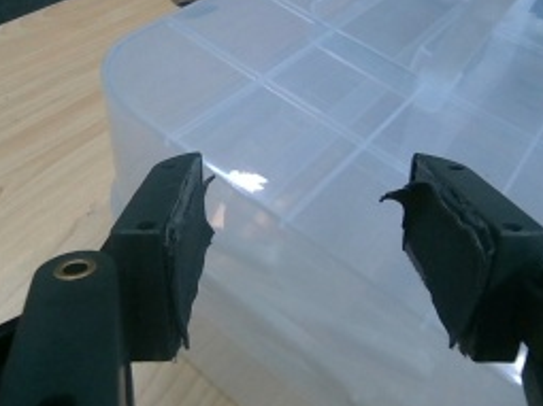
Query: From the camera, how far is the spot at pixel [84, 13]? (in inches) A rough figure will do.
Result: Approximately 19in
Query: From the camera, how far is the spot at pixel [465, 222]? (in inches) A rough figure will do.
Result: Approximately 3in
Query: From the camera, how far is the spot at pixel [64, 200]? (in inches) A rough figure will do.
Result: Approximately 13in
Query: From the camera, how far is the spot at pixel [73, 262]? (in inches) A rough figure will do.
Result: Approximately 3in
